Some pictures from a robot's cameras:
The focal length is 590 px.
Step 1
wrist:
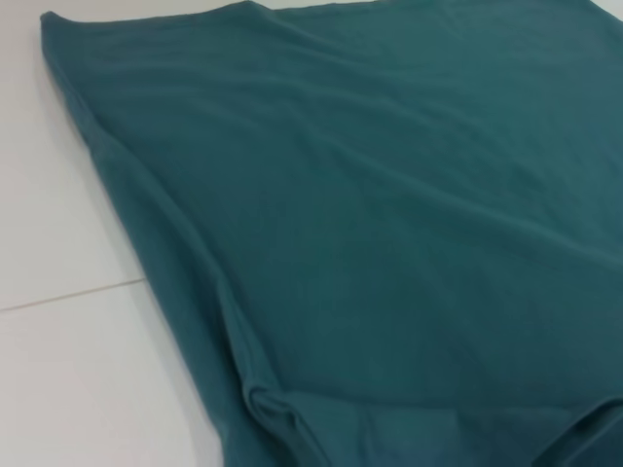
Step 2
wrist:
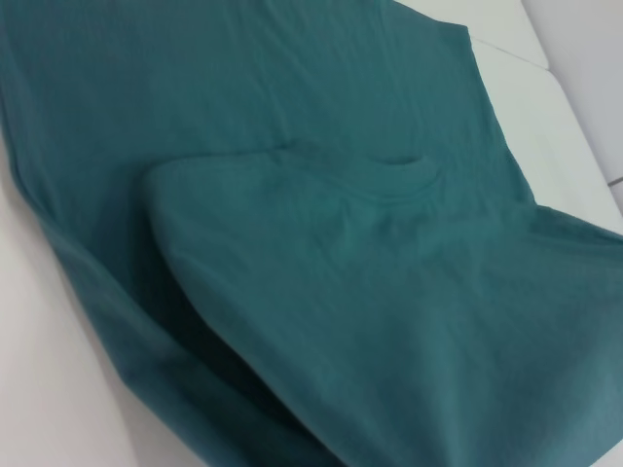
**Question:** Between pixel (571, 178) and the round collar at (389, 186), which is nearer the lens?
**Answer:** the round collar at (389, 186)

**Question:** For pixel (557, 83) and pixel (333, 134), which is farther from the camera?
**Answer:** pixel (557, 83)

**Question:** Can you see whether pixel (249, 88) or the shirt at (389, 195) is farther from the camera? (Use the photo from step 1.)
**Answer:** pixel (249, 88)

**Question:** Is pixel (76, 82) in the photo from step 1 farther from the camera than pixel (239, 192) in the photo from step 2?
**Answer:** yep

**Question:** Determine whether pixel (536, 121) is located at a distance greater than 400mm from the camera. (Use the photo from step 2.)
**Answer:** yep

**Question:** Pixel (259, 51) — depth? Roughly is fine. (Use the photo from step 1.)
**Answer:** 491mm

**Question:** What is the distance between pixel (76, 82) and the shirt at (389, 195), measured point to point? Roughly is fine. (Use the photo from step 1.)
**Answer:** 247mm

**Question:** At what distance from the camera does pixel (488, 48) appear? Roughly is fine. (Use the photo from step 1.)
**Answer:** 519mm

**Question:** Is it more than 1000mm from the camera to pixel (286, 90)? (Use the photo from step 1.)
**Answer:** nope

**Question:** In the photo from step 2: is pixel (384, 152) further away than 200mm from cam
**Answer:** yep

